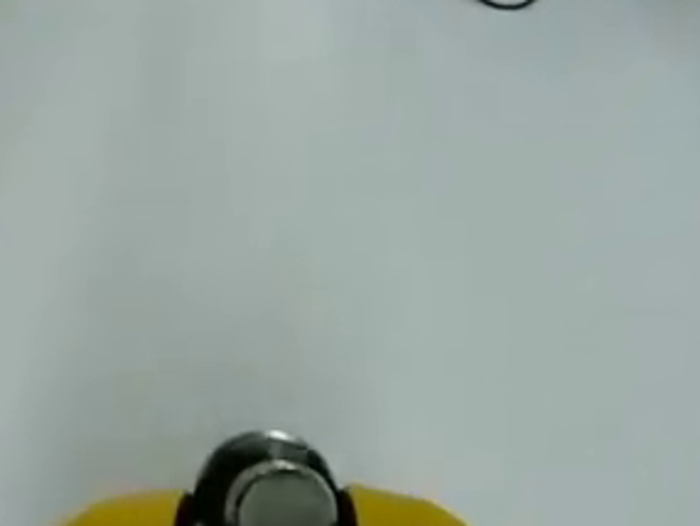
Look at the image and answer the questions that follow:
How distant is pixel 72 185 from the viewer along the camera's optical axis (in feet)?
0.538

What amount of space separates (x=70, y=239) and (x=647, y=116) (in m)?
0.278

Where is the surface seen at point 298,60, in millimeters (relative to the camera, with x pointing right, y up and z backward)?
(-19, 84, -204)

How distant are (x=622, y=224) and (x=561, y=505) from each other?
118mm

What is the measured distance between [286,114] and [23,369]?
131mm

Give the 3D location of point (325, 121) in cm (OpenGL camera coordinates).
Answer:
(-0.8, 5.4, -19.4)

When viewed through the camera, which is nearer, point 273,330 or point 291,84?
point 273,330

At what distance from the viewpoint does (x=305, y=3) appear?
221 millimetres

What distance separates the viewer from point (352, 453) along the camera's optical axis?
149mm

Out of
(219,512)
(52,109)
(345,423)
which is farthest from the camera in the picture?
(52,109)

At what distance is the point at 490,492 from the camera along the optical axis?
0.497 feet

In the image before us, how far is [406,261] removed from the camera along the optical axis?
0.580 feet

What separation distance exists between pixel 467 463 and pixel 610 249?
10.7 cm

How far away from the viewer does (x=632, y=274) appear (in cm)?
19.6

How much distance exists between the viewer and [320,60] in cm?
20.7

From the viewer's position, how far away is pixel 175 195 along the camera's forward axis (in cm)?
17.0

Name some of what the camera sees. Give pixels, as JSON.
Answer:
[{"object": "metal bolt", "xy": [266, 502]}]
